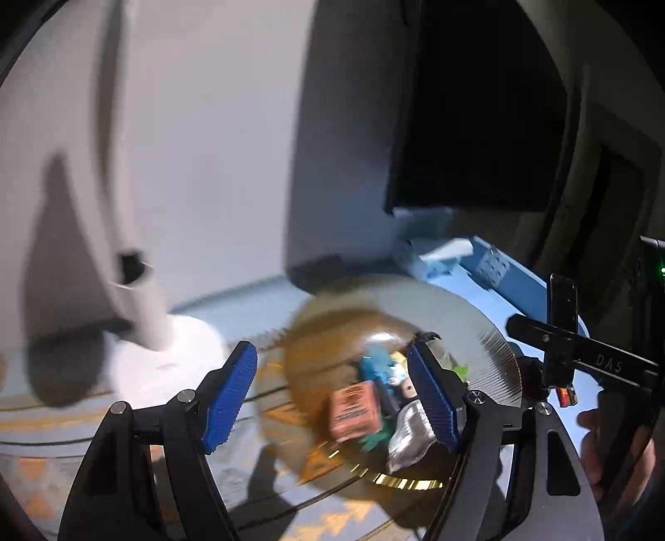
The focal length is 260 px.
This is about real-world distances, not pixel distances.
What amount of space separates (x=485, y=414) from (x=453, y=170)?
1.141 ft

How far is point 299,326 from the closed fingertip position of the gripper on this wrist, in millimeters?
142

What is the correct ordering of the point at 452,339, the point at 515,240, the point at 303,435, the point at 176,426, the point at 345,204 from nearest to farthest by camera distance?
the point at 176,426 < the point at 303,435 < the point at 452,339 < the point at 345,204 < the point at 515,240

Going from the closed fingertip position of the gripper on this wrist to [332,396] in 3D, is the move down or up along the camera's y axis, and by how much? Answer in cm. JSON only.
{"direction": "down", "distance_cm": 8.5}

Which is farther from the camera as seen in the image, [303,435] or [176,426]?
[303,435]

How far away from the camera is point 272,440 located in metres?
0.21

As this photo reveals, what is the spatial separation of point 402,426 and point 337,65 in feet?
1.39

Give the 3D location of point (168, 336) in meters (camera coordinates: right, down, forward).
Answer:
(-0.196, 0.071, 0.259)

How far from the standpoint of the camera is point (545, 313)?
384 millimetres

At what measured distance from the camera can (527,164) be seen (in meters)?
0.45

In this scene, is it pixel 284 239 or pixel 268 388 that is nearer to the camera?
pixel 268 388

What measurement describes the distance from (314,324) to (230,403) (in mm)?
215

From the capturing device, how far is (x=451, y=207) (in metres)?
0.36

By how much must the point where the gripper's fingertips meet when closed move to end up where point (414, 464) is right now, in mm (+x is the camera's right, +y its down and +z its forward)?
(76, 131, 42)

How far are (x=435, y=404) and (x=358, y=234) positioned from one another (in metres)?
0.39

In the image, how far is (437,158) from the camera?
28.9 cm

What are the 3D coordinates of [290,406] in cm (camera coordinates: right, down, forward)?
(-4.3, 14.0, 25.1)

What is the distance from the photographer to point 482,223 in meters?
0.70

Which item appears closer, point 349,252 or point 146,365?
point 146,365

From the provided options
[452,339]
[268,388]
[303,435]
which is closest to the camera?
[303,435]

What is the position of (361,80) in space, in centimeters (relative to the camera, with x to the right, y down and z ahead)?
(4.6, -27.8, 28.1)

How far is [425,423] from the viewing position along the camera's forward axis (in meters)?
0.20

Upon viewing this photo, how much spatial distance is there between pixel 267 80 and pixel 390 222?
332 millimetres

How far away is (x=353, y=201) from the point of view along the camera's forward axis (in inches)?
15.68

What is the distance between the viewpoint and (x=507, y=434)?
55 millimetres

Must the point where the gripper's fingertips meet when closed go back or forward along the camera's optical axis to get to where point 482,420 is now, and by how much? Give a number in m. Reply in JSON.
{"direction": "back", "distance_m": 0.071}

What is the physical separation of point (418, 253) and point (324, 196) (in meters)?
0.22
